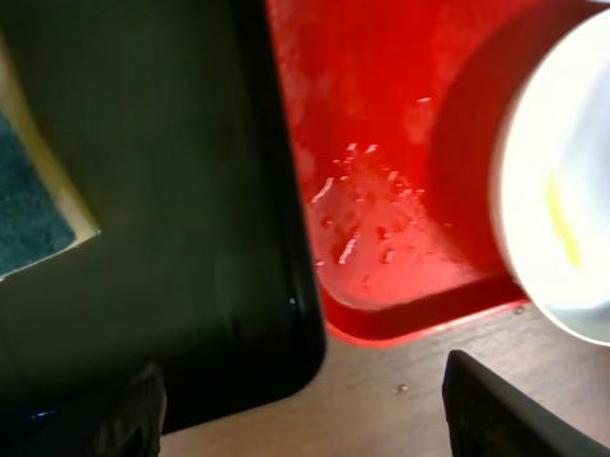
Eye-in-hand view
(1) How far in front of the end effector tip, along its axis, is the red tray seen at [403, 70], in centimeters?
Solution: about 15.0 cm
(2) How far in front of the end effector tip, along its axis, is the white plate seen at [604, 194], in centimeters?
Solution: about 16.0 cm
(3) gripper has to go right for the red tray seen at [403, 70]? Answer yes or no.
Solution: yes
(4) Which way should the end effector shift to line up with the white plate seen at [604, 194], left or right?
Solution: right
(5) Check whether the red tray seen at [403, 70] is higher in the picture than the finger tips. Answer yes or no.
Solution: yes
